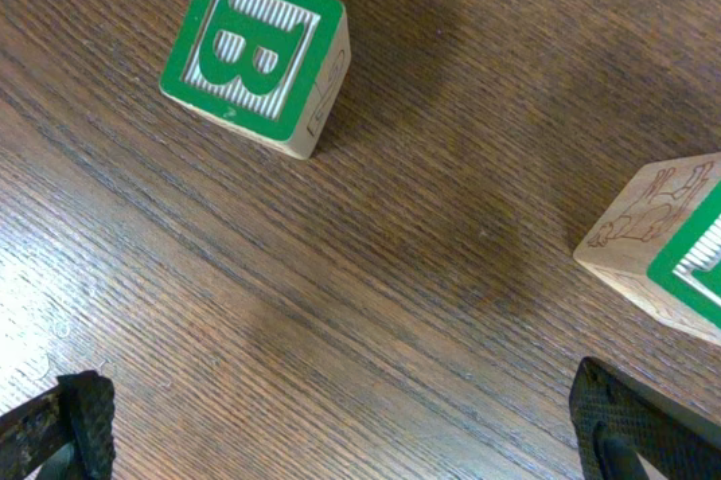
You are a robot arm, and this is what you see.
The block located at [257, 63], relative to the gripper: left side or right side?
Left

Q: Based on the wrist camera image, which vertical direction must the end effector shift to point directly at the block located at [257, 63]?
Up

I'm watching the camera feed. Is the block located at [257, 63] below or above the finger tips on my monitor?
Above

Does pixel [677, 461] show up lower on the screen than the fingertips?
Yes

